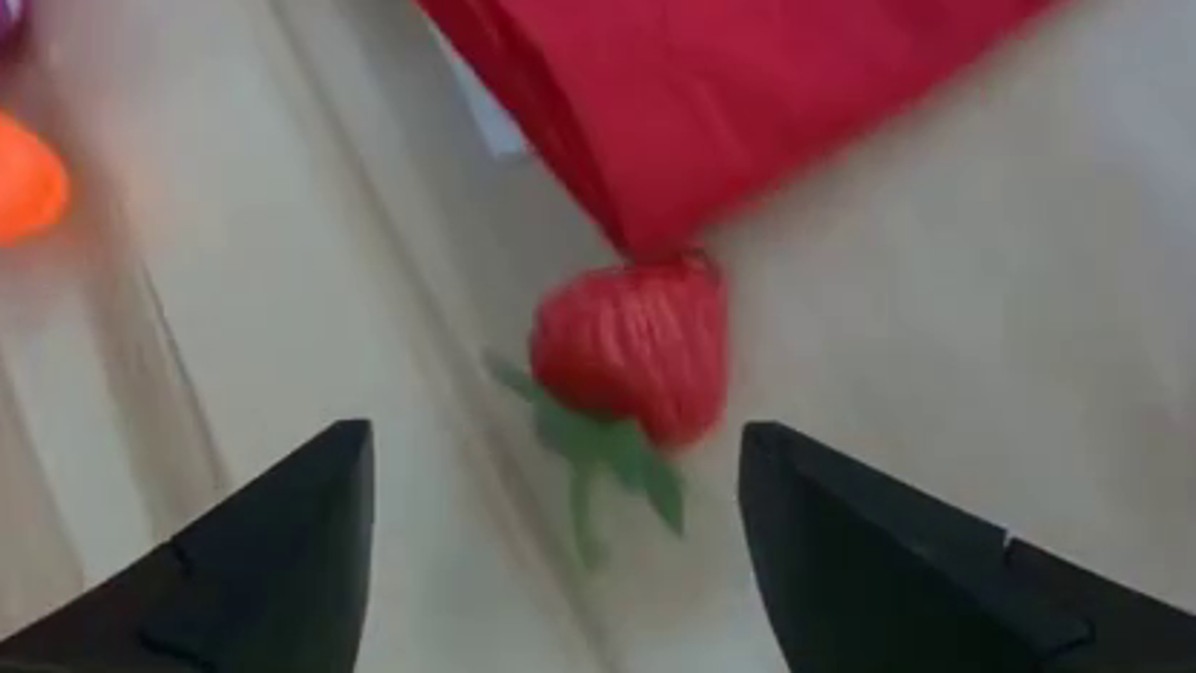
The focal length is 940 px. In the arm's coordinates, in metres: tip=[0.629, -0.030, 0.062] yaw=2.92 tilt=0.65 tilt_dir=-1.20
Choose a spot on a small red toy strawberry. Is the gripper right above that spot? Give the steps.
Small red toy strawberry: pixel (628, 337)
Going straight down, the gripper lands at: (665, 465)
Gap right in the picture ~ -0.002 m
Gap up in the picture ~ 0.019 m
Picture right, in the arm's axes = (cos(yaw), sin(yaw)) = (cos(2.92), sin(2.92)) = (-0.976, 0.220)
Picture up, in the arm's axes = (-sin(yaw), cos(yaw)) = (-0.220, -0.976)
Move = gap right * picture right + gap up * picture up = -0.002 * (-0.976, 0.220) + 0.019 * (-0.220, -0.976) = (-0.002, -0.019) m
Target = tip + move = (0.629, -0.030) + (-0.002, -0.019) = (0.627, -0.049) m
Length of the move = sqrt((-0.002)**2 + (-0.019)**2) = 0.019 m
Lined up (within 0.02 m)? 0.019 < 0.02, so yes
